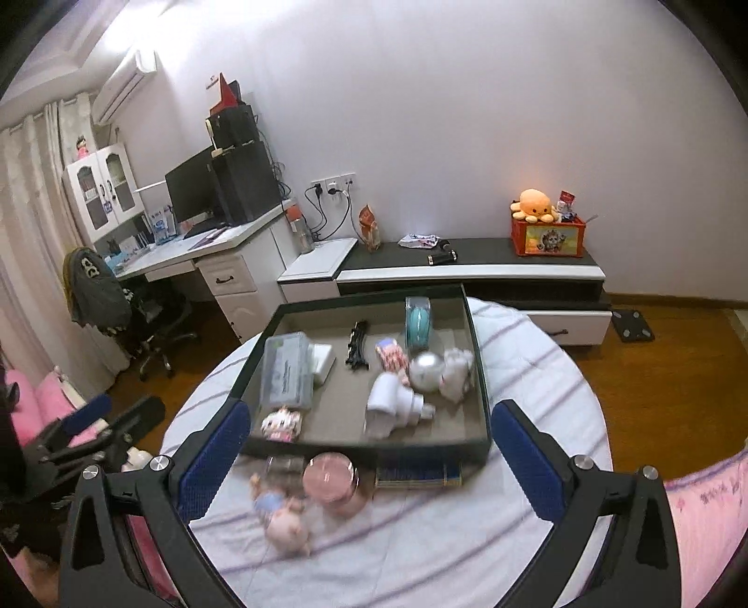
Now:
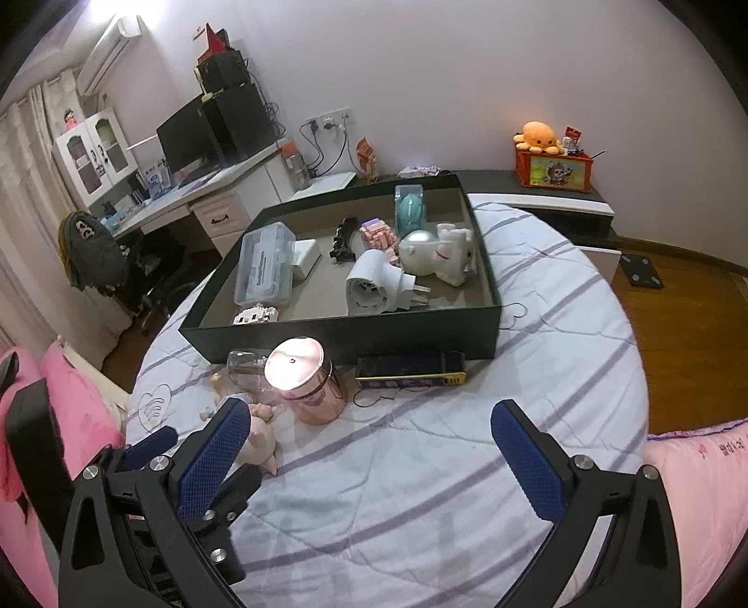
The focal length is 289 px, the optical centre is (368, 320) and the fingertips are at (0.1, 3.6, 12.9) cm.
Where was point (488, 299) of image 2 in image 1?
[483, 418]
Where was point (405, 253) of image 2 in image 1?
[415, 377]
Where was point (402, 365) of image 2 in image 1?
[412, 474]
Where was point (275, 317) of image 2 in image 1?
[300, 423]
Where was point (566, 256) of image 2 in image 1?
[554, 365]
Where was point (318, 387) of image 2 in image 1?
[345, 494]
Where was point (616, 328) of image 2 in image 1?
[591, 431]
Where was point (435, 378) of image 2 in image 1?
[438, 482]
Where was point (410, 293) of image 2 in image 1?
[419, 414]
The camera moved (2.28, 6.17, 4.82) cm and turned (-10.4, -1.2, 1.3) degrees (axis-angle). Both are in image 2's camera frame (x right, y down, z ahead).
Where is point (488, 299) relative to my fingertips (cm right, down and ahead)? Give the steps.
In image 1: (483, 418)
Lens distortion: too large to triangulate
Depth by eye ≈ 19.8 cm
Right of the camera ≈ 8.8 cm
Down from the camera ≈ -1.6 cm
Offset = (right, down, depth) − fingertips = (8.8, -1.6, 19.8) − (0.1, 3.6, 12.9) = (8.7, -5.2, 6.9) cm
Would closing now pinch that exact spot? no
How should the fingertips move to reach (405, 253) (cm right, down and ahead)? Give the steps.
In image 1: (415, 377)
Lens distortion: small
Without the rotation = (415, 377) rotated by (10.4, 1.2, -1.3) degrees = (421, 323)
Disparity in y = 323 − 253 = 70 px
Pixels from centre = 323 − 320 = 3 px
Depth = (focal length × move down − pixels from centre × move ahead) ÷ disparity = (289 × 6.17 − 3 × 4.82) ÷ 70 = (1783.13 − 14.46) ÷ 70 = 1768.67 ÷ 70 = 25.3 cm
Right of the camera = (x − centre x) × depth ÷ focal length = (405 − 368) × 25.3 ÷ 289 = 3.2 cm
Down from the camera = (y − centre y) × depth ÷ focal length = (253 − 320) × 25.3 ÷ 289 = -5.9 cm
Offset = (right, down, depth) − fingertips = (3.2, -5.9, 25.3) − (0.1, 3.6, 12.9) = (3.1, -9.5, 12.4) cm
Would closing now pinch that exact spot? no
